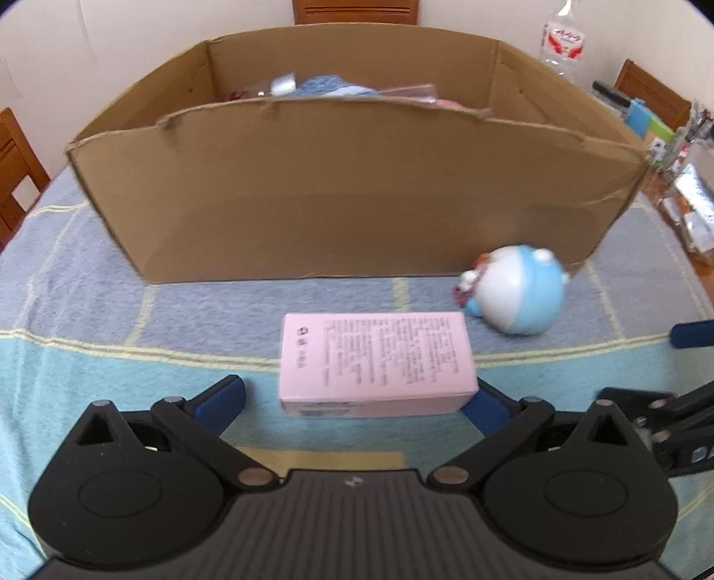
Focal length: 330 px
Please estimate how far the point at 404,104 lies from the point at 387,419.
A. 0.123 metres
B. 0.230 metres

A

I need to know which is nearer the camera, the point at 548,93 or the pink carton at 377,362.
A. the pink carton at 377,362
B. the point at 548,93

A

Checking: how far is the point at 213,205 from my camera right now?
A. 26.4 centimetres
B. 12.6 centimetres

B

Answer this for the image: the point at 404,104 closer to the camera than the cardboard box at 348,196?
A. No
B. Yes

B

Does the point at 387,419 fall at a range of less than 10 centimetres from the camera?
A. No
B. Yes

A

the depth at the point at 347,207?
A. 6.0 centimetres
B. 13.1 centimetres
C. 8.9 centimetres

B

